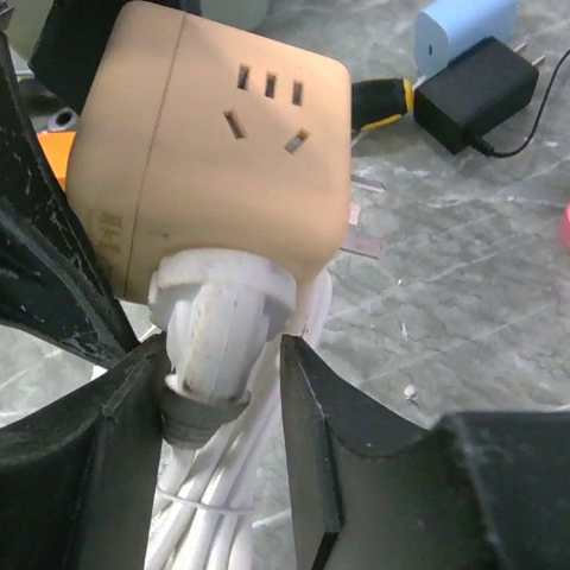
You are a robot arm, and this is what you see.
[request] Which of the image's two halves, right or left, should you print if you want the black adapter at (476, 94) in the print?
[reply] right
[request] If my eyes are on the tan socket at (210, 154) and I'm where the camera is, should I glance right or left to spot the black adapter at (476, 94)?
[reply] right
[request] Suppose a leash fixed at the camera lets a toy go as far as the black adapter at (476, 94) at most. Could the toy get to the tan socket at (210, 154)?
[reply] yes
